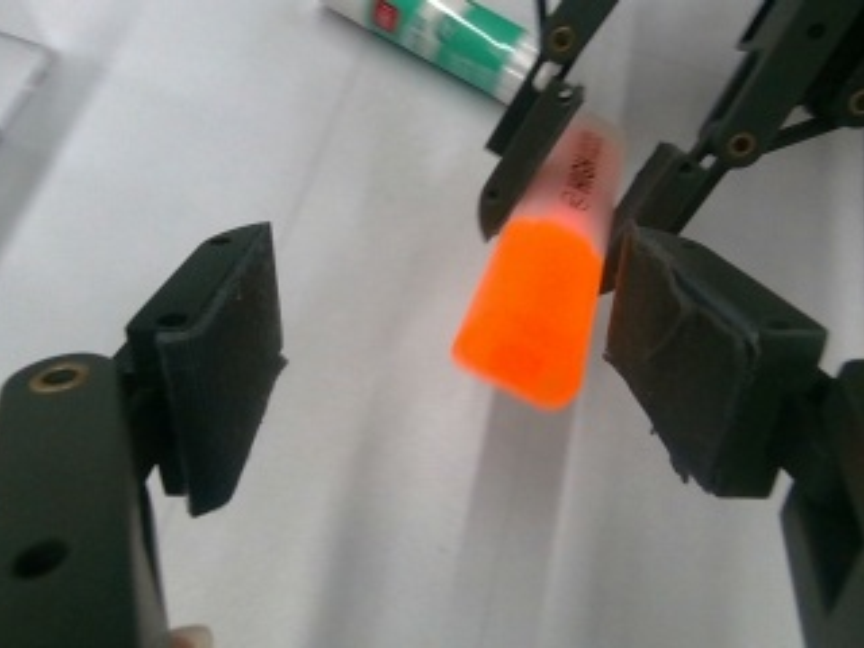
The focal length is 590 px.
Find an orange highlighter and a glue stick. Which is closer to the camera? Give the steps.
Orange highlighter: at (519, 344), depth ≈ 11.1 cm
Glue stick: at (452, 33), depth ≈ 20.4 cm
Compare the depths: 11.1 < 20.4
Closer: orange highlighter
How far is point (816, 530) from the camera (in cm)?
6.9
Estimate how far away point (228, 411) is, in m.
0.087
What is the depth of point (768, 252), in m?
0.207
